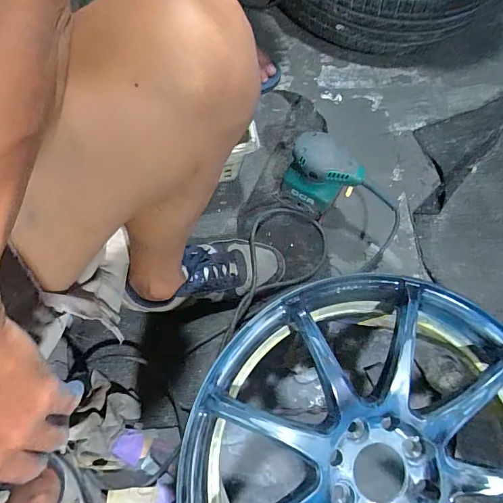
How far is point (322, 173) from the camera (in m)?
0.598
